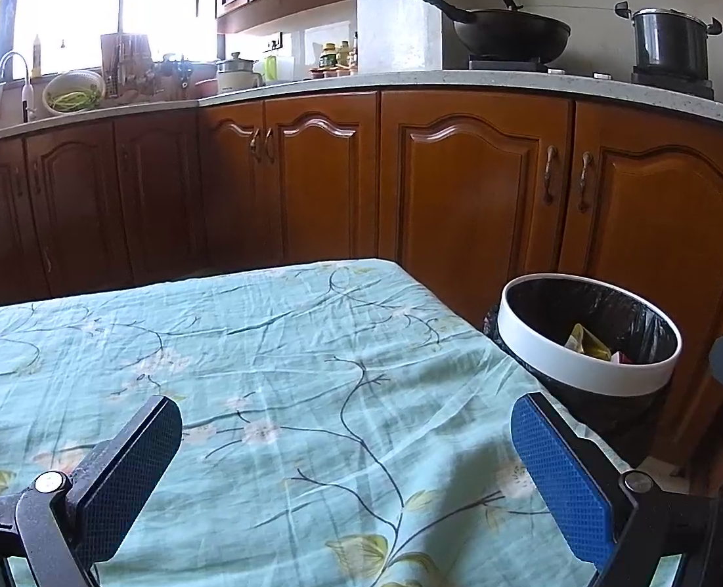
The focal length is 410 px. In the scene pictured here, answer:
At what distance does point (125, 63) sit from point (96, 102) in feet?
0.73

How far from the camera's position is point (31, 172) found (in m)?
0.99

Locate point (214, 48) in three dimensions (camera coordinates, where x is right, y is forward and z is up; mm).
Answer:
(-855, 1961, 1449)

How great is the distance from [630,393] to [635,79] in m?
0.77

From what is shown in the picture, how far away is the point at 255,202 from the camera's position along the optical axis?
1.33 m

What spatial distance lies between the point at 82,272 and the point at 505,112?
1.46 m

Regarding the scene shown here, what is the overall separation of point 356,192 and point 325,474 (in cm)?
88.2

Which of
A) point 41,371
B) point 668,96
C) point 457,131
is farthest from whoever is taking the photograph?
point 457,131

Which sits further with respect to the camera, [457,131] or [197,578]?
[457,131]

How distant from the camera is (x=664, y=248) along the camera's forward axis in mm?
587

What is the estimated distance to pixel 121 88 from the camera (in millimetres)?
1412

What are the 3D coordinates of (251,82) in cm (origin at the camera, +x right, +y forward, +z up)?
(-46.9, 154.6, 91.5)

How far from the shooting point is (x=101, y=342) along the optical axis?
345mm

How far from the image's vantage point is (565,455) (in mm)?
80

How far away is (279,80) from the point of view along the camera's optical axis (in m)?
1.39

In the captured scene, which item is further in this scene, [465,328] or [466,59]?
[466,59]

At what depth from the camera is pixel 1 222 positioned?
95.2cm

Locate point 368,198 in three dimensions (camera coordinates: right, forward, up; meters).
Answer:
(0.019, 1.008, 0.241)

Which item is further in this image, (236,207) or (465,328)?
(236,207)

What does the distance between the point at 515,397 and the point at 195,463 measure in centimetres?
23.4

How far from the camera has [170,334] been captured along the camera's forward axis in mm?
371

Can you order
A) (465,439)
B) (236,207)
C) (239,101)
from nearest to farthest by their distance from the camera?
(465,439) → (239,101) → (236,207)

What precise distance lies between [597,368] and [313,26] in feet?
6.26
